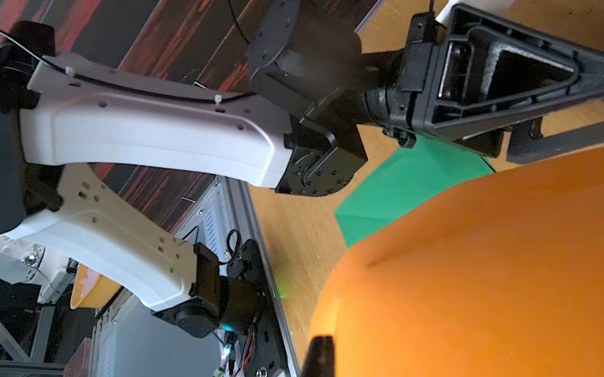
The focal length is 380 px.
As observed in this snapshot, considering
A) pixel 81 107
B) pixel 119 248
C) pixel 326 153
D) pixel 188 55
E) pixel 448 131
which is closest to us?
pixel 448 131

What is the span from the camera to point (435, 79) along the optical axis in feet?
0.66

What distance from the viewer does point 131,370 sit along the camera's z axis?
2.591 ft

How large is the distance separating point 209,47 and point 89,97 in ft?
1.48

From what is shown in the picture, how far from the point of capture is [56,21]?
1.858ft

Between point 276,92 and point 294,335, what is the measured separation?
34.4 centimetres

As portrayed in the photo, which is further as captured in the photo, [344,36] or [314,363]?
[344,36]

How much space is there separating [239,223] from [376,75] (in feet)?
1.56

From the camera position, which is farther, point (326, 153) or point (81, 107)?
point (326, 153)

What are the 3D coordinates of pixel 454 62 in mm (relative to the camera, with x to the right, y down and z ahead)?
(82, -63, 193)

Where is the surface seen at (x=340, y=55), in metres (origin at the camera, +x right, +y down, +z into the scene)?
(0.026, -0.083, 0.244)

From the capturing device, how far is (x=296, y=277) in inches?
21.43

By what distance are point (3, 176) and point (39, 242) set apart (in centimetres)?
8.7

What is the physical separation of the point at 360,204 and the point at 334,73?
0.886ft

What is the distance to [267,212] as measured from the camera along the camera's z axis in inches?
25.37

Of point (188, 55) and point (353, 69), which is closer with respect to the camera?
point (353, 69)

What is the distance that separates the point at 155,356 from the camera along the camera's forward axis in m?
0.74

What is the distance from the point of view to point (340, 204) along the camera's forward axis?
523 mm

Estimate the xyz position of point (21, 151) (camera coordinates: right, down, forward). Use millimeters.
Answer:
(-171, -23, 242)

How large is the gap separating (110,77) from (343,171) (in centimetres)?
17.9

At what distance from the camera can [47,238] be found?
1.035ft

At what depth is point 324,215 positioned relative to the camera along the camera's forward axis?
53.9 cm

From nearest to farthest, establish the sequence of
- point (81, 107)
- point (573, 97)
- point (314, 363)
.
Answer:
point (314, 363), point (573, 97), point (81, 107)
